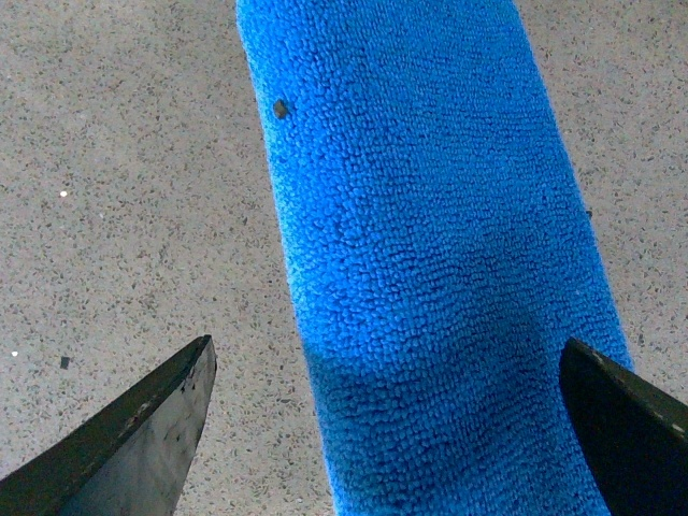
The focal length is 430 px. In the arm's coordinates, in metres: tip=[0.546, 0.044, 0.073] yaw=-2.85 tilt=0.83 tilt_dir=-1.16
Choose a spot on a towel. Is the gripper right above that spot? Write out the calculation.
Towel: at (430, 247)
Going straight down, the gripper lands at: (381, 354)
Offset right in the image ≈ 0.011 m
Offset up in the image ≈ 0.023 m
Image right, in the arm's axes = (cos(yaw), sin(yaw)) = (cos(-2.85), sin(-2.85)) = (-0.958, -0.287)
Image up, in the arm's axes = (-sin(yaw), cos(yaw)) = (0.287, -0.958)
Move = offset right · image right + offset up · image up = 0.011 · (-0.958, -0.287) + 0.023 · (0.287, -0.958) = (-0.004, -0.025) m
Goal = tip + move = (0.546, 0.044) + (-0.004, -0.025) = (0.542, 0.019) m
Distance to move = √((-0.004)² + (-0.025)²) = 0.025 m
Lined up (within 0.02 m)? 0.025 ≥ 0.02, so no
